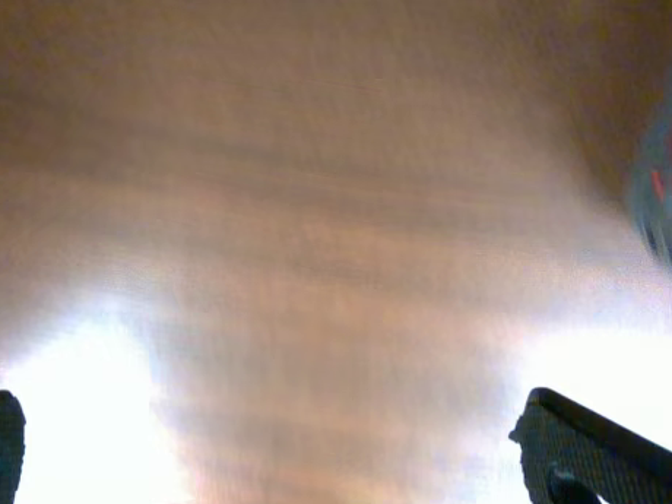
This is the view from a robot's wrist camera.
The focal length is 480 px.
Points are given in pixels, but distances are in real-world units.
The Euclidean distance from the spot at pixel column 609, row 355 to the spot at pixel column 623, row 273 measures 6 cm.
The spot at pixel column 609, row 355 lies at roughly 36 cm from the camera.
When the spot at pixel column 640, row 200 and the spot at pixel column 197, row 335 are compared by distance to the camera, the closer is the spot at pixel column 640, row 200.
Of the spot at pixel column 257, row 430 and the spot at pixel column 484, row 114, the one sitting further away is the spot at pixel column 257, row 430.
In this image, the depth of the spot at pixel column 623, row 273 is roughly 35 cm.
